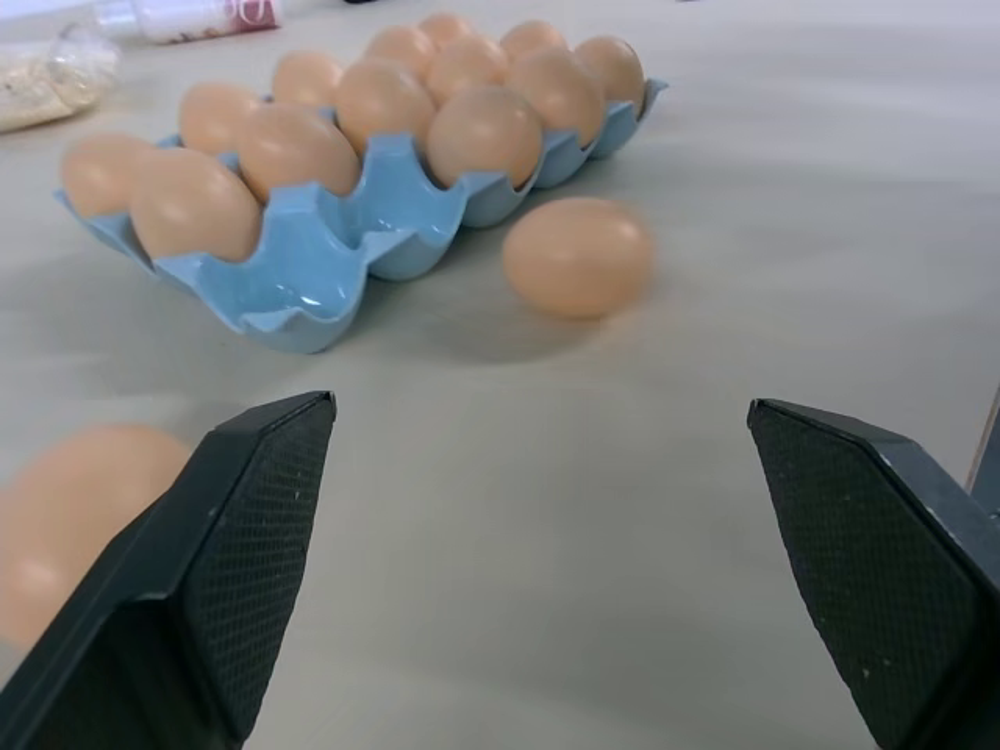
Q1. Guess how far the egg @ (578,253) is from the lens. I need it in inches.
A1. 7.4 inches

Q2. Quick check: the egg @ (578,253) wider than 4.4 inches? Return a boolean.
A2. False

